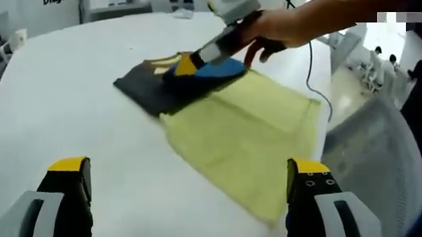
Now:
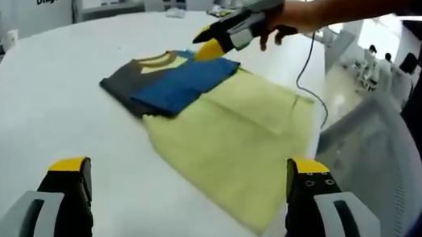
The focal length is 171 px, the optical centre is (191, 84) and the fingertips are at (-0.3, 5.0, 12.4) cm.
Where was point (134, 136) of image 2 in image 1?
[150, 134]
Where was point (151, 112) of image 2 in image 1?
[166, 111]
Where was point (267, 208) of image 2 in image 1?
[277, 202]
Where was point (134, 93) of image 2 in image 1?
[148, 93]
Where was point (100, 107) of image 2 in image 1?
[113, 107]
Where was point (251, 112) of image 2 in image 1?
[261, 112]
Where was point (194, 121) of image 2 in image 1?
[208, 120]
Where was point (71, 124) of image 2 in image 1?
[84, 124]
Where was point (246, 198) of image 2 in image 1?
[258, 193]
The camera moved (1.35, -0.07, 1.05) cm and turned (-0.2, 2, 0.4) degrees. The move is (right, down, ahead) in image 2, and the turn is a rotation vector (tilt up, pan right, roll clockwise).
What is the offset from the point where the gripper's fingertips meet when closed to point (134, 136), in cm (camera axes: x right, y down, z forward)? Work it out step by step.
Same point in image 1: (150, 134)
Lens distortion: too large to triangulate
Estimated depth ≈ 23.5 cm
Right of the camera ≈ -8.4 cm
Down from the camera ≈ 7.6 cm
Offset = (right, down, depth) - fingertips = (-8.4, 7.6, 23.5) - (-0.3, 5.0, 12.4) = (-8.1, 2.6, 11.1) cm
Would the fingertips close on that exact spot? no
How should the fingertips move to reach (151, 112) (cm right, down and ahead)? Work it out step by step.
Same point in image 1: (166, 111)
Lens distortion: small
Without the rotation = (166, 111) rotated by (0.2, -2, -0.4) degrees = (160, 111)
Shift in x = 160 - 151 = 9 px, too small to triangulate
Estimated depth ≈ 27.3 cm
Right of the camera = (x - centre x) × depth / focal length = (151 - 191) × 27.3 / 171 = -6.4 cm
Down from the camera = (y - centre y) × depth / focal length = (112 - 84) × 27.3 / 171 = 4.5 cm
Offset = (right, down, depth) - fingertips = (-6.4, 4.5, 27.3) - (-0.3, 5.0, 12.4) = (-6.1, -0.5, 14.9) cm
Would the fingertips close on that exact spot? no
